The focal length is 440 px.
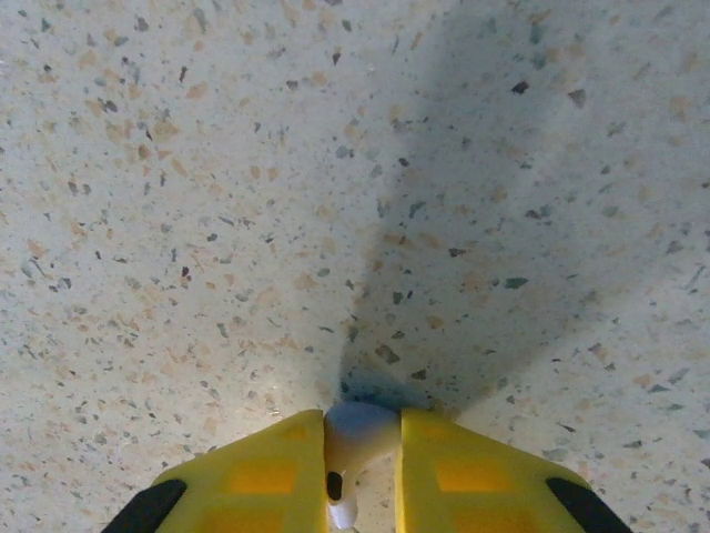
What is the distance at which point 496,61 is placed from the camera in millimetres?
65

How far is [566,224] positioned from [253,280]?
5.8 centimetres

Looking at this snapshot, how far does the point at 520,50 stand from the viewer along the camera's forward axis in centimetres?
6.4

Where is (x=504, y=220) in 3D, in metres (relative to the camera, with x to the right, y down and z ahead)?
(0.025, -0.009, 0.073)

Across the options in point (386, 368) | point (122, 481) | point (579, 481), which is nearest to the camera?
point (579, 481)

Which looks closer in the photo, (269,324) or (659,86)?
(659,86)

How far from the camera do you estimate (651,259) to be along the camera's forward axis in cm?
7.1

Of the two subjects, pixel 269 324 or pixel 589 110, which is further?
pixel 269 324

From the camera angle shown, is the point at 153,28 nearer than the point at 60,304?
Yes

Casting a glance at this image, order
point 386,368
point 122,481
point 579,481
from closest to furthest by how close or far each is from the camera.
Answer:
point 579,481
point 386,368
point 122,481

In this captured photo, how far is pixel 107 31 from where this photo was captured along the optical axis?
75 millimetres

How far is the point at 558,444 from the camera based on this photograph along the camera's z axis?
0.285ft

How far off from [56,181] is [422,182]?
0.074 m

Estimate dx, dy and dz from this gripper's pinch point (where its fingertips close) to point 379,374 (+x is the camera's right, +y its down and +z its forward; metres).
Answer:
(0.003, -0.013, -0.004)

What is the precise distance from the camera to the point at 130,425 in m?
0.110

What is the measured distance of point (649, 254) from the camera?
0.232 feet

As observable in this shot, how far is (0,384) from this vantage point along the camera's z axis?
0.114m

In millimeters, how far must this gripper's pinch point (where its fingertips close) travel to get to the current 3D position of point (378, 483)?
17

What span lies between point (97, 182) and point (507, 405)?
0.306 ft

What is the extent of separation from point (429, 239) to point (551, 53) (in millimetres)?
34

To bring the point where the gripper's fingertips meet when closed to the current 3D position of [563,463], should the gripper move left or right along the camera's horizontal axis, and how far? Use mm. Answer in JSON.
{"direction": "right", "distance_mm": 41}

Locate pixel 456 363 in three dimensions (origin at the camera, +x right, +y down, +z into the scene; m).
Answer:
(0.020, 0.018, 0.085)

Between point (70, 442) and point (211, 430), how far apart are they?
0.045m

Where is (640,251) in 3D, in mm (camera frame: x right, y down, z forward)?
(47, -3, 71)

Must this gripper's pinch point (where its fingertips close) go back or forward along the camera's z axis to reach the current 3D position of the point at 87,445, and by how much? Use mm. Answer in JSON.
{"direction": "forward", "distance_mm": 23}

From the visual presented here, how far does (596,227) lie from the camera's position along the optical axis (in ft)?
0.232

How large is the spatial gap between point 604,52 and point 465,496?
0.066 m
